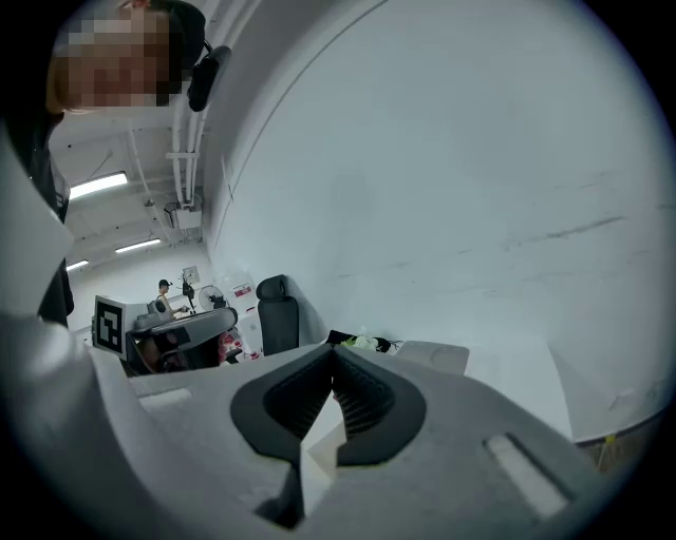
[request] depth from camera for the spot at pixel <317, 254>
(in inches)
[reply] Around 30.4 inches
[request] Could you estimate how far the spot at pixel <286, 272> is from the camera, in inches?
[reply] Around 40.0 inches
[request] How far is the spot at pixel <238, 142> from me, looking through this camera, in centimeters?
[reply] Around 109.8 centimeters
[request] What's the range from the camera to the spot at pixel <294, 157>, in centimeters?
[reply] Around 70.3 centimeters
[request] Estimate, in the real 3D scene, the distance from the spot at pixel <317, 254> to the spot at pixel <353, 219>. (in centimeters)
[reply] Around 27.0 centimeters
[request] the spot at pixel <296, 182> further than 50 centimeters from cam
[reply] Yep
